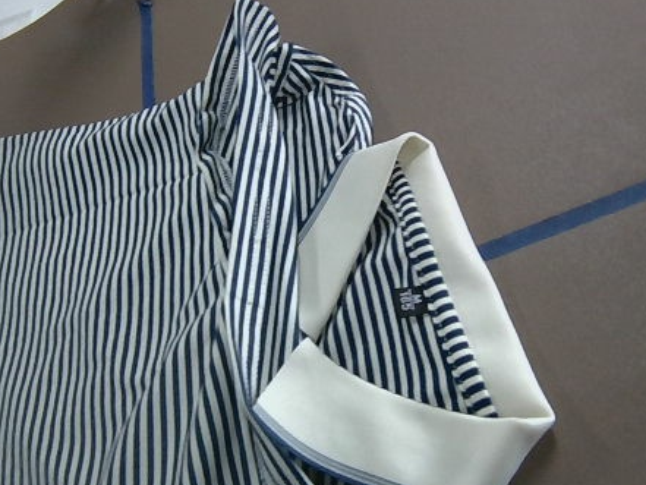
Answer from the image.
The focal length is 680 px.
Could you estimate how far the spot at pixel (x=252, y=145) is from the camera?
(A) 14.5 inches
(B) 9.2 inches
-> A
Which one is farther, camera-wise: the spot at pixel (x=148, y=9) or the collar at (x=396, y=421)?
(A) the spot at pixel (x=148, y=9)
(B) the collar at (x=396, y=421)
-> A
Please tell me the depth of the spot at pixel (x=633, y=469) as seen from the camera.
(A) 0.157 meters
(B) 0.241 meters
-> B
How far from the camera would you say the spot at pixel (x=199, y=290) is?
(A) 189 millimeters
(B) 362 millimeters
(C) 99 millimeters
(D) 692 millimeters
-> B
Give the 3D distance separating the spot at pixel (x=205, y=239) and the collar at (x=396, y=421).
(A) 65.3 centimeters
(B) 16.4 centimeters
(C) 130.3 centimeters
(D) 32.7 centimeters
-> B
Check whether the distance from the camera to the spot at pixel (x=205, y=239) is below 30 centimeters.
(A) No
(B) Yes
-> A
